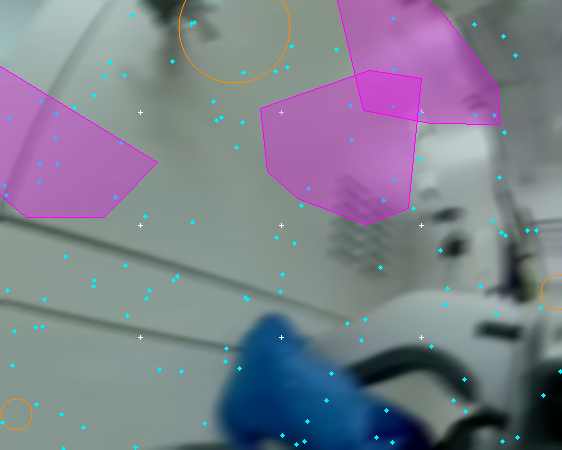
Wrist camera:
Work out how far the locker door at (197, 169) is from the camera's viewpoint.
135 mm
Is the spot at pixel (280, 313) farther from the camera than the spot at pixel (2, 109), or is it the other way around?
the spot at pixel (280, 313)
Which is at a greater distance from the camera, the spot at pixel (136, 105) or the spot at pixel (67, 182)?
the spot at pixel (136, 105)
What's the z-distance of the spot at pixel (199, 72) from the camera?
151 mm
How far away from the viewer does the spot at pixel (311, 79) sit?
219 mm
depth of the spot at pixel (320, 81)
227 mm
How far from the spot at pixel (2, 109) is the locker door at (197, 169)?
92 mm
